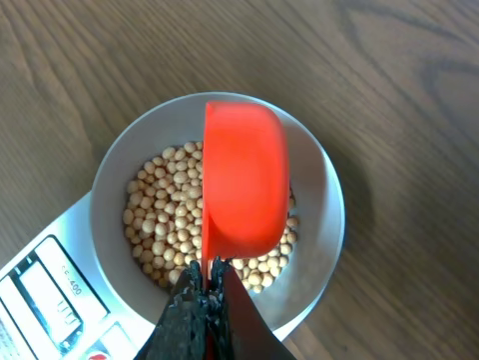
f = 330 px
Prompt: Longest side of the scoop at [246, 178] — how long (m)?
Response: around 0.055 m

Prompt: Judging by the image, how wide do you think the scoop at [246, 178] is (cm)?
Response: The scoop at [246, 178]: about 2.9 cm.

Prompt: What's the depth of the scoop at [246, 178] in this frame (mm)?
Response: Somewhere near 105 mm.

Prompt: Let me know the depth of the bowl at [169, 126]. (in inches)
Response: I'd estimate 7.1 in.

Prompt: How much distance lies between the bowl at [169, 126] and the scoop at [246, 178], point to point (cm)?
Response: approx 8.5 cm

